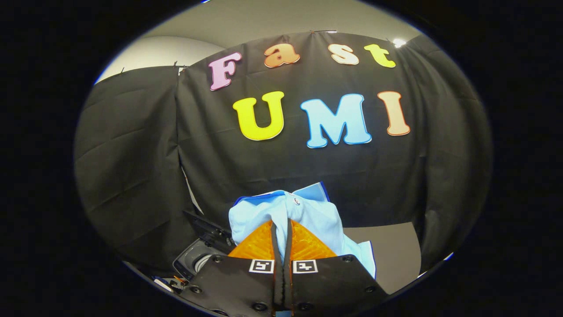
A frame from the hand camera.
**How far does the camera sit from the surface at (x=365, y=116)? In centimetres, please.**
Its depth is about 64cm.

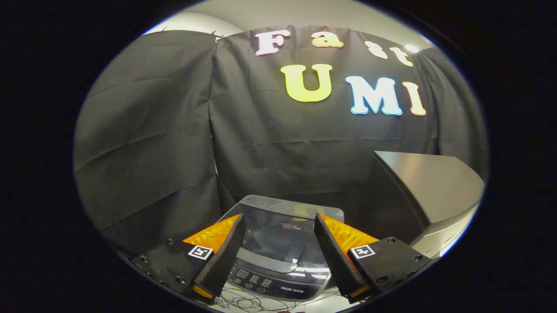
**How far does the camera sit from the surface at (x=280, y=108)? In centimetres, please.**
Its depth is about 81cm.

